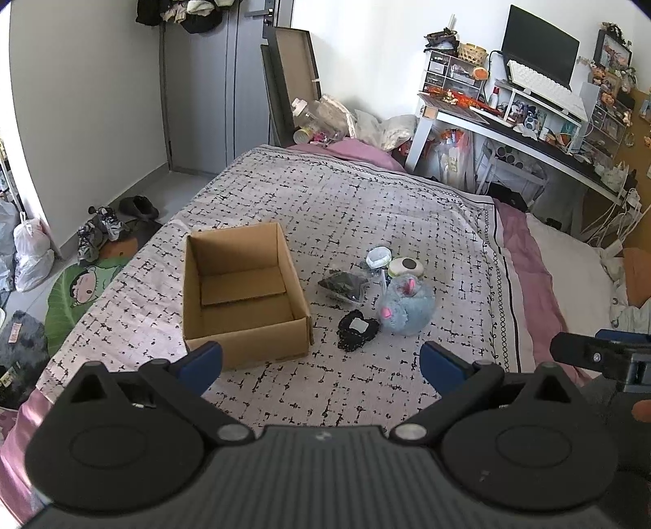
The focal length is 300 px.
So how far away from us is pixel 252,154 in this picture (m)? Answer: About 0.874 meters.
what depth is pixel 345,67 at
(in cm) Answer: About 112.2 centimeters.
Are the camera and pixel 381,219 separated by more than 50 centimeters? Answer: Yep.
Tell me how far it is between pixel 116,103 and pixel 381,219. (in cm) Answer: About 147.5 centimeters.
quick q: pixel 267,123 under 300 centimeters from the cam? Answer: Yep.
